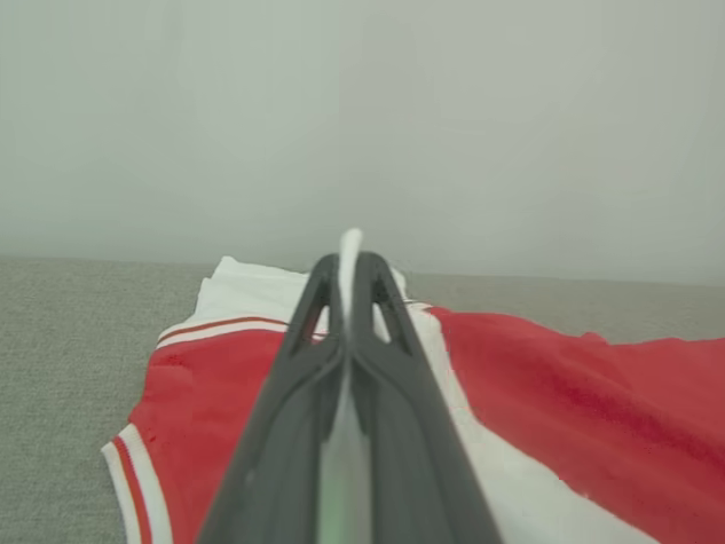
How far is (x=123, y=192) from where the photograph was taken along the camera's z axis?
0.493 m

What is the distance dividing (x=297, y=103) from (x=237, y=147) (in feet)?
0.217

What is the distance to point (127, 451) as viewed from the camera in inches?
8.62

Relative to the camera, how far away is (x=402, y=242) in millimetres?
580

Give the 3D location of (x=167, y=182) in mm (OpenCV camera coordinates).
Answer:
(-176, -81, 498)

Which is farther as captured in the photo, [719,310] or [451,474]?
[719,310]

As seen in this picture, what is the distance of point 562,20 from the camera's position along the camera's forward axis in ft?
1.661

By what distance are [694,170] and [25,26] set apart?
66.3cm

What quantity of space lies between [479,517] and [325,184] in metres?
0.484

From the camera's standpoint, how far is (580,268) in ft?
2.112

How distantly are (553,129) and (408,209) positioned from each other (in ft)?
0.537

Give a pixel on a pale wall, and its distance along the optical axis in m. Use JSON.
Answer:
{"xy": [340, 26], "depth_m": 0.468}

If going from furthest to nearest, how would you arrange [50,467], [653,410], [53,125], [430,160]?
[430,160]
[53,125]
[653,410]
[50,467]

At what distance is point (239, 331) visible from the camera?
278 mm

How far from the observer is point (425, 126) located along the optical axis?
0.527 meters

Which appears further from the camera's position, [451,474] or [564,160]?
[564,160]

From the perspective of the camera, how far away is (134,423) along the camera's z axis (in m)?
0.228

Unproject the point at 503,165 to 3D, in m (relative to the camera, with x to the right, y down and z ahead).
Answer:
(0.143, -0.108, 0.564)
